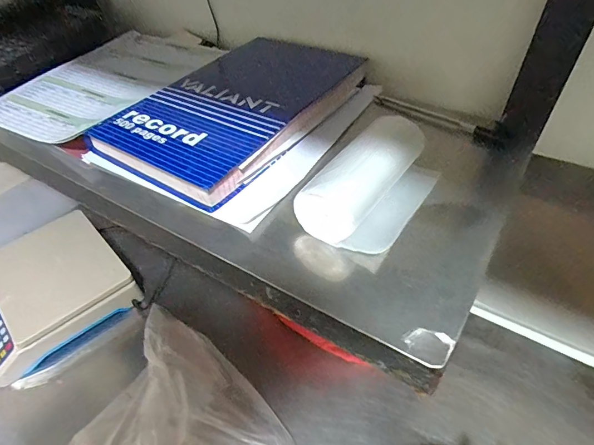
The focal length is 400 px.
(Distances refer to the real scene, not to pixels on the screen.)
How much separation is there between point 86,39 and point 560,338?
0.787 m

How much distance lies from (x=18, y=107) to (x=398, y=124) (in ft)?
1.488

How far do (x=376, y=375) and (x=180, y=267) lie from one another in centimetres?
35.2

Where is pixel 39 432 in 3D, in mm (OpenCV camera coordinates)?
(-599, 488, 886)

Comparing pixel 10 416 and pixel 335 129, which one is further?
pixel 10 416

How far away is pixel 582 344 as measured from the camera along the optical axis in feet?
1.900

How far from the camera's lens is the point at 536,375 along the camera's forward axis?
553mm

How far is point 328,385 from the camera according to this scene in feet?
1.811

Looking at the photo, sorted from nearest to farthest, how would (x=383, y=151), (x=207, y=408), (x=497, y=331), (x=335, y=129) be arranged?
1. (x=383, y=151)
2. (x=335, y=129)
3. (x=207, y=408)
4. (x=497, y=331)

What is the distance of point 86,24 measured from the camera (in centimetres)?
50.8

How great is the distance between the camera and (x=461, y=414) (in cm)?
51.3

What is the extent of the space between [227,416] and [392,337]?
0.325 m

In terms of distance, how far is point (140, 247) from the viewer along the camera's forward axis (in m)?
0.727

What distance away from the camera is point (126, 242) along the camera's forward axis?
72.9 cm

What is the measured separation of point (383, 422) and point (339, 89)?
0.411 m

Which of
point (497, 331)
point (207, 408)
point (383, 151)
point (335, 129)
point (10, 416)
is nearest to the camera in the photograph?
point (383, 151)

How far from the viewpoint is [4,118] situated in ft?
1.549

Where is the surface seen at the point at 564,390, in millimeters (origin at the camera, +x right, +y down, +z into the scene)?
(347, 219, 544)

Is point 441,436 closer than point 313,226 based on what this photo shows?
No

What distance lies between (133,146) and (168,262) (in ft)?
1.132

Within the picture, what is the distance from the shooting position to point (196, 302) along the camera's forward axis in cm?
64.3

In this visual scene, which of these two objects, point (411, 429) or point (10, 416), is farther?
point (10, 416)

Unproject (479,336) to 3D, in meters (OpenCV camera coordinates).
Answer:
(0.253, 0.159, 0.573)
